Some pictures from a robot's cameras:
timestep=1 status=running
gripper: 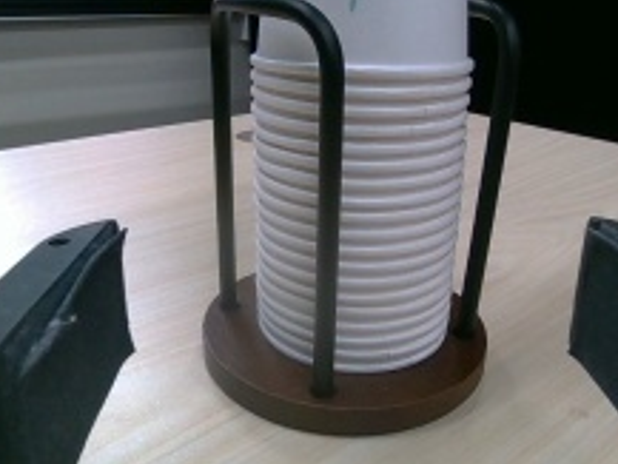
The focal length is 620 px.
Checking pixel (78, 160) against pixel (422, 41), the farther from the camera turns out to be pixel (78, 160).
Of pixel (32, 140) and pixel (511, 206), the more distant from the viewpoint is pixel (32, 140).
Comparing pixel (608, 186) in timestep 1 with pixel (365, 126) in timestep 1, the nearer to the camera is pixel (365, 126) in timestep 1.
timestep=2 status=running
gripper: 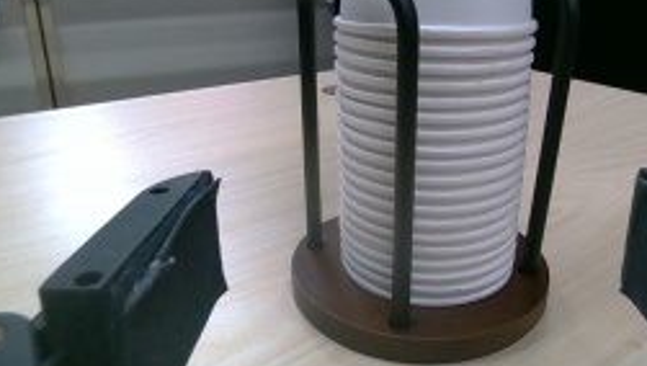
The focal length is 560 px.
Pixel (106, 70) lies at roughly 157 cm from the camera.
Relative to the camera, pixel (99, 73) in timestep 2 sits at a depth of 156 cm.
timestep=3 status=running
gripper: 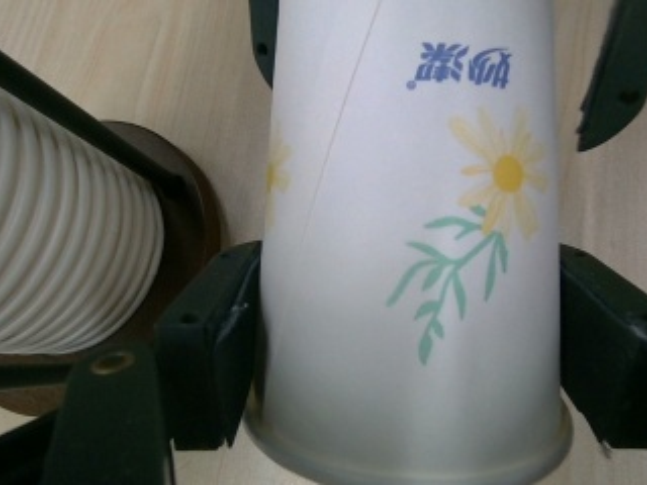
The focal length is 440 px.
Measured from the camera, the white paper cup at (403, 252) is 6 cm away.
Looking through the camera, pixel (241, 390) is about 7 cm away.
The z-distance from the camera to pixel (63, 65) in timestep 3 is 21 cm.
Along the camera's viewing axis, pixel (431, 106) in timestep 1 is 18 cm out.
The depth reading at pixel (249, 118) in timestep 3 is 17 cm.
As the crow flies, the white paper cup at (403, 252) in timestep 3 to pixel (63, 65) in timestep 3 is 21 cm.
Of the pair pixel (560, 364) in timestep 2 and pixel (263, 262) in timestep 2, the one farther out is pixel (263, 262) in timestep 2.
